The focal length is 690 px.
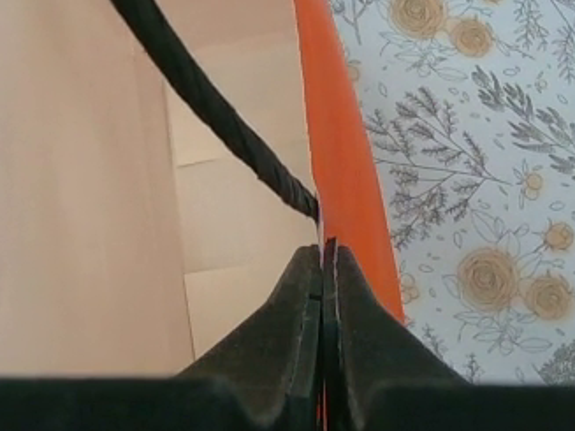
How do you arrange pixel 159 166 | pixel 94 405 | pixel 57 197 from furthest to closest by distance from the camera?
pixel 159 166 > pixel 57 197 > pixel 94 405

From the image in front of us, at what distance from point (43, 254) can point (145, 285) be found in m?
0.059

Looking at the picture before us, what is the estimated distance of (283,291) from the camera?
116mm

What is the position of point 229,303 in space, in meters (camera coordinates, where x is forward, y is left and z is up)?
(0.394, 0.032, -0.049)

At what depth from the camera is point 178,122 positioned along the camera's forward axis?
0.410m

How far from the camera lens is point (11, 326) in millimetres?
317

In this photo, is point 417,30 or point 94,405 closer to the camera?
point 94,405

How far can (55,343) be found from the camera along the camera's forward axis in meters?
0.329

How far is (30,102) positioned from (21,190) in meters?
0.046

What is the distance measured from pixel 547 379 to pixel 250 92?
0.250 meters

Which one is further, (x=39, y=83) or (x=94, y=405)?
(x=39, y=83)

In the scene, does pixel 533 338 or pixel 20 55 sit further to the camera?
pixel 533 338

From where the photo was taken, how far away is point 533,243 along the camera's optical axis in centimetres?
43.1

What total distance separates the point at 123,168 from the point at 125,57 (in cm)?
6.8

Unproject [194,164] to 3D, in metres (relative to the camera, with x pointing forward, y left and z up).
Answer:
(0.407, 0.054, 0.030)

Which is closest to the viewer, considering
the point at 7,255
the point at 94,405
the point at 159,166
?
the point at 94,405

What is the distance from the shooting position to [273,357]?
8.8 cm

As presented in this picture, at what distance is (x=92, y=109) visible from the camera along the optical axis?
0.375m

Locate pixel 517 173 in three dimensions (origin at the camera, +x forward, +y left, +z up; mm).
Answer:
(438, -149, 27)

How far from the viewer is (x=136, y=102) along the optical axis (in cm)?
40.0

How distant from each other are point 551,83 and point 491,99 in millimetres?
44

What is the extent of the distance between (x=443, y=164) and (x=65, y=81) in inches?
9.06

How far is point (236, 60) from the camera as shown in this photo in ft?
1.201
